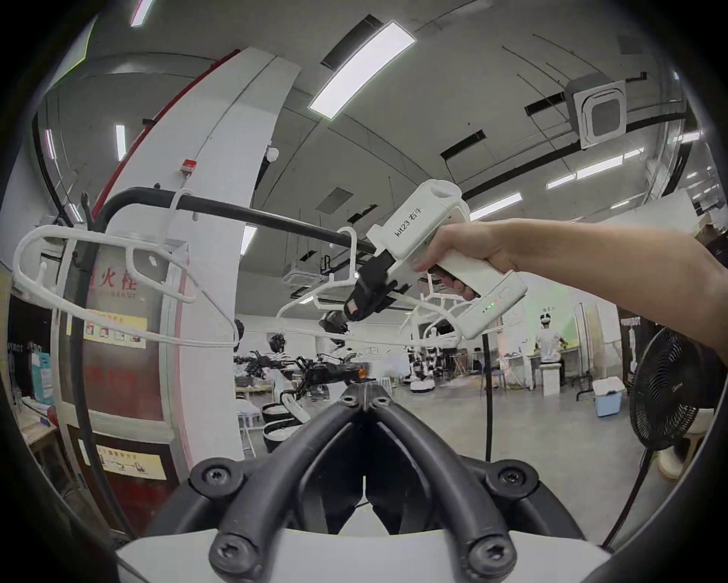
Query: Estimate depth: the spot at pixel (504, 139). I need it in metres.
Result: 2.63
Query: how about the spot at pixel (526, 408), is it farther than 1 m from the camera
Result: Yes.
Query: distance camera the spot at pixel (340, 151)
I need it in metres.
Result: 3.20
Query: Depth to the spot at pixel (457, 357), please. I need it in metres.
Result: 5.93
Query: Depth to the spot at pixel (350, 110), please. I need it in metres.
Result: 2.56
